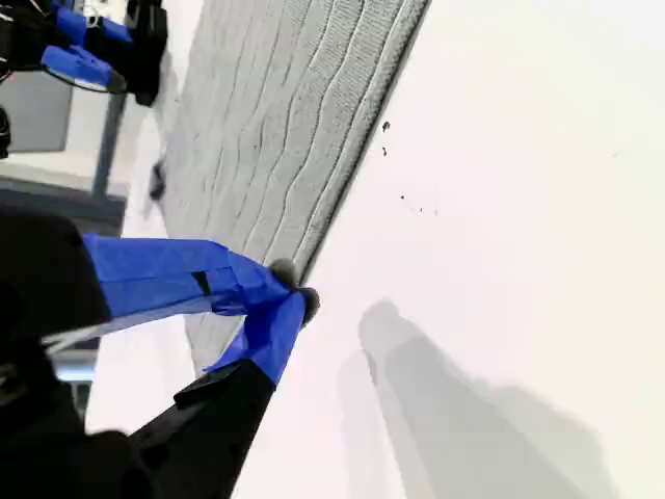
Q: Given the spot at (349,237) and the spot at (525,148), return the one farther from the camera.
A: The spot at (349,237).
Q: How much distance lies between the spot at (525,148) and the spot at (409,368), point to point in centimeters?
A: Approx. 7.1 cm.
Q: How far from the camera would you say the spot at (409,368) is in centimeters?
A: Approx. 14.3 cm.
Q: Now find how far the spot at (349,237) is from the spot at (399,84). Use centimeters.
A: Approx. 5.8 cm.
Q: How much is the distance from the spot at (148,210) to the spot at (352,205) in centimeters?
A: Approx. 46.8 cm.
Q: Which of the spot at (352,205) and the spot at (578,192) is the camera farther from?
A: The spot at (352,205).
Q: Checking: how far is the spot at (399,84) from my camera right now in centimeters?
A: Approx. 16.5 cm.
